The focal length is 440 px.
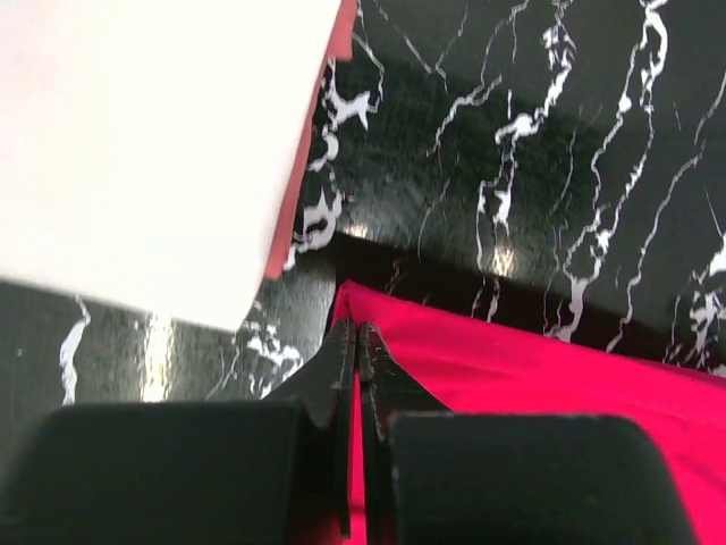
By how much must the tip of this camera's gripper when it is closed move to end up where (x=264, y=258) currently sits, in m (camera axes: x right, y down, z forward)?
(-0.034, -0.026, 0.011)

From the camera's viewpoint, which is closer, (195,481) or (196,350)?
(195,481)

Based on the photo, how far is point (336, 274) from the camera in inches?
8.33

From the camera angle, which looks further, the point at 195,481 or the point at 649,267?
the point at 649,267

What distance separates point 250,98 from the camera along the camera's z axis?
0.470 ft

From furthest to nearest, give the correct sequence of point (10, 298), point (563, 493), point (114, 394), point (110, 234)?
point (114, 394) > point (10, 298) > point (110, 234) > point (563, 493)

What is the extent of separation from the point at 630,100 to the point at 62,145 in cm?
24.5

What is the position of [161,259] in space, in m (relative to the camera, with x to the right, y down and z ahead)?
(-0.070, -0.006, 0.152)

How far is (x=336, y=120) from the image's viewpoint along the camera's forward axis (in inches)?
7.52

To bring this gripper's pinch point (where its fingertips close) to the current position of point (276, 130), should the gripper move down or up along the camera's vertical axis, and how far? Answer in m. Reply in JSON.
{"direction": "up", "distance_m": 0.068}

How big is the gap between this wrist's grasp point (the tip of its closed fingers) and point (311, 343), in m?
0.07

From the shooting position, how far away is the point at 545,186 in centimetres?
22.2

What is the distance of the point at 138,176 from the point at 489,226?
0.16m

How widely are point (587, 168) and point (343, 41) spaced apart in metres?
0.14

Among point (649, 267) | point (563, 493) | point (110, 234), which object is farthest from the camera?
point (649, 267)

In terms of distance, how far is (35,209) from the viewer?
0.455ft

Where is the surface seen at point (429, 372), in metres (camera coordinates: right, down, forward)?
(0.030, 0.045, 0.207)

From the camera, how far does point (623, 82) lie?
0.21 metres

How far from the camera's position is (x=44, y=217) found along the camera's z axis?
0.14 metres

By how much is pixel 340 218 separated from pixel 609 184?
14.3 centimetres

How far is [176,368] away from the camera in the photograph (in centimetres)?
20.8

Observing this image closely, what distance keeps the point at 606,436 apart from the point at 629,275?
10.01 inches

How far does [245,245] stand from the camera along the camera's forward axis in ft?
0.51

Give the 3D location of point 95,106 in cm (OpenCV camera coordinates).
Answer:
(-8.3, -5.2, 13.4)

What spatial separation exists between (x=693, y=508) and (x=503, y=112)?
1.013 feet

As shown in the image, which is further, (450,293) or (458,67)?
(450,293)

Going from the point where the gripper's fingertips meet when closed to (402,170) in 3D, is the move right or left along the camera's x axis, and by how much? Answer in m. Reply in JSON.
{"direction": "right", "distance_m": 0.019}
